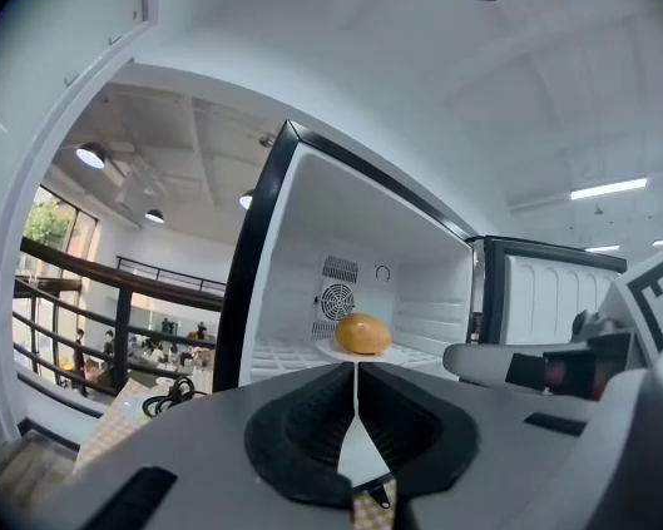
Operator: What's the distance to pixel column 346, row 204 from the camera position (inches)?
Robot: about 10.4 inches
Operator: From the camera, how far is pixel column 483, row 254 (inches)?
Robot: about 12.5 inches
Operator: Work out how far pixel column 226, row 248 is from pixel column 483, row 254. Answer in inches.
Robot: about 186.5 inches
